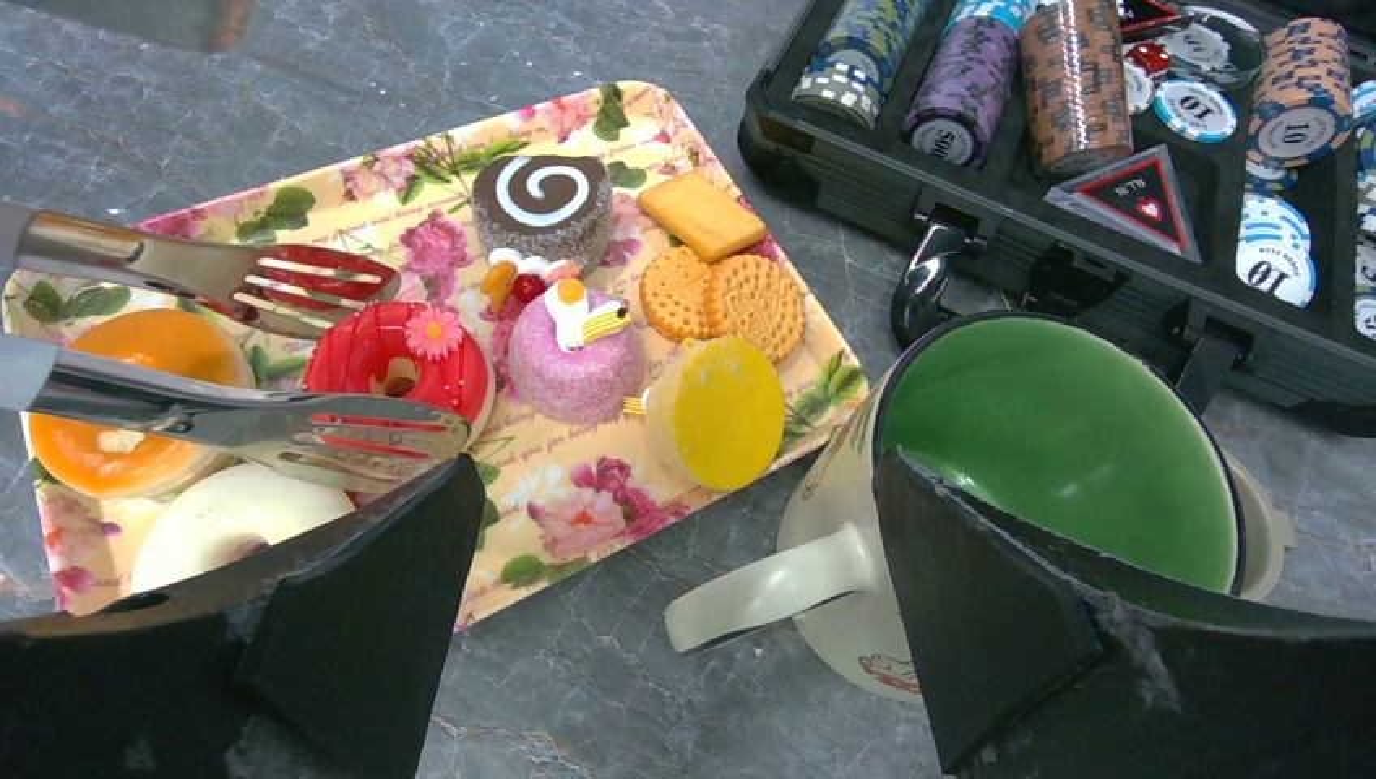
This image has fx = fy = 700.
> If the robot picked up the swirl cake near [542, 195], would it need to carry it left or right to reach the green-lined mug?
Right
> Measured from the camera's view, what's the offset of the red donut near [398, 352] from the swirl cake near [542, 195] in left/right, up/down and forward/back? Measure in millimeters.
48 mm to the left, 67 mm down and 30 mm back
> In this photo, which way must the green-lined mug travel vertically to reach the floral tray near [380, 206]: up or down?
Up
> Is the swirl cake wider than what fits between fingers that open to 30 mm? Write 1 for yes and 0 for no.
1
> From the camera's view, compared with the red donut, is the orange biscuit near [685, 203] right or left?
Right
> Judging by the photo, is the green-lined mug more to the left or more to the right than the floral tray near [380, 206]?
Right
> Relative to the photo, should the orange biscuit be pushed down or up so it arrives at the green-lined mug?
Down
